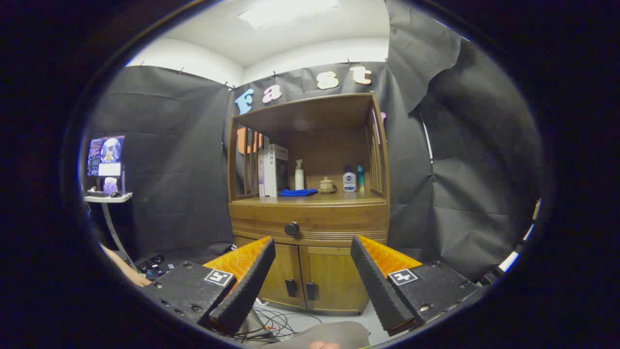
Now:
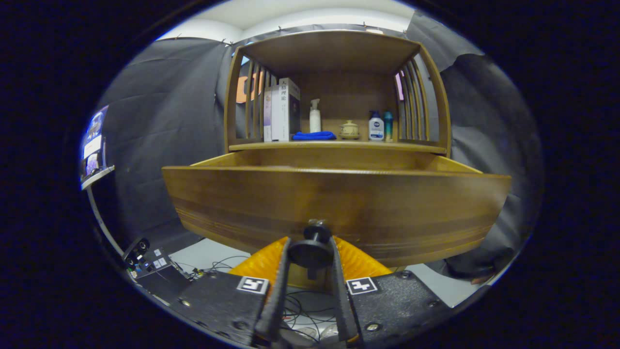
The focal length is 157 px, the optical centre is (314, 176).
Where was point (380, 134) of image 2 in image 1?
[353, 186]
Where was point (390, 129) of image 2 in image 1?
[362, 179]
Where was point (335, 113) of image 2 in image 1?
[316, 169]
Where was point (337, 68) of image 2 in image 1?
[315, 129]
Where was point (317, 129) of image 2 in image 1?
[301, 185]
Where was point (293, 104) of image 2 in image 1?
[281, 166]
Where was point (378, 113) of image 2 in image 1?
[350, 168]
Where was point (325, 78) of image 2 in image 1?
[307, 138]
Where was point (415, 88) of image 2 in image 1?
[375, 143]
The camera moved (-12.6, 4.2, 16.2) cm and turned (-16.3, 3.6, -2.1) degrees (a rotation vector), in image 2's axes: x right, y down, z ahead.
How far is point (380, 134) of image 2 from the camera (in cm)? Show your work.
Match in image 1: (353, 186)
Lens distortion: too large to triangulate
Depth ≈ 57.1 cm
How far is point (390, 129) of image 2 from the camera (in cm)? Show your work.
Match in image 1: (362, 179)
Lens distortion: too large to triangulate
Depth ≈ 57.7 cm
